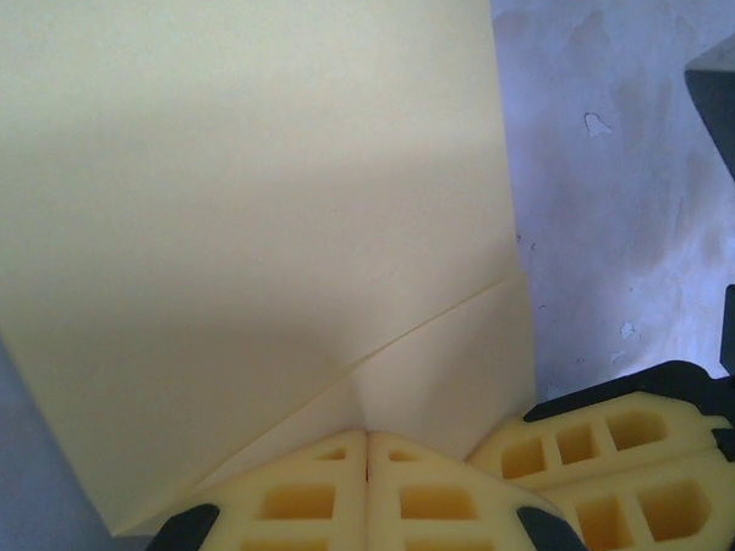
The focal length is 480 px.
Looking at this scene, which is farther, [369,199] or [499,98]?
[499,98]

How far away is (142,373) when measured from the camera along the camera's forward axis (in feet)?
0.22

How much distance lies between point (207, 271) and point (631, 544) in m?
0.08

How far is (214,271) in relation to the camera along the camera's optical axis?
72 millimetres

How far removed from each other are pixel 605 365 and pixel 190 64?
15.3 cm

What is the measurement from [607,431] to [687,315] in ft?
0.46

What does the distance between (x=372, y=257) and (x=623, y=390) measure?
0.208 ft

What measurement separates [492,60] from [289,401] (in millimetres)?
85

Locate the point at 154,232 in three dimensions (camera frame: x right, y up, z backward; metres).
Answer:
(-0.030, 0.006, -0.066)

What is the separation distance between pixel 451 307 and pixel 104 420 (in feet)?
0.23

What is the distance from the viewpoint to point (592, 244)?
0.15 metres

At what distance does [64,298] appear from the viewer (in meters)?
0.06

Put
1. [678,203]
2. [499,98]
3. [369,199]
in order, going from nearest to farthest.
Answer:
[369,199]
[499,98]
[678,203]

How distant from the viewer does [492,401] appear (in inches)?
4.67

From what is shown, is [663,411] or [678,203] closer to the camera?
[663,411]

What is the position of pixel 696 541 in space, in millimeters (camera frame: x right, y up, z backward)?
(49, -39, -71)

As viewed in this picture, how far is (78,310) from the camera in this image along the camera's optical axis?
0.06 metres

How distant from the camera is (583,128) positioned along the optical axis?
13.6 cm

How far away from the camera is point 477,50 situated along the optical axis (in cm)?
10.5

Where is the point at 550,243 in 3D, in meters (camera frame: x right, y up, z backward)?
(0.050, 0.009, -0.131)

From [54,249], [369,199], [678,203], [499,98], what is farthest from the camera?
[678,203]

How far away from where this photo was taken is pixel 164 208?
0.07 meters
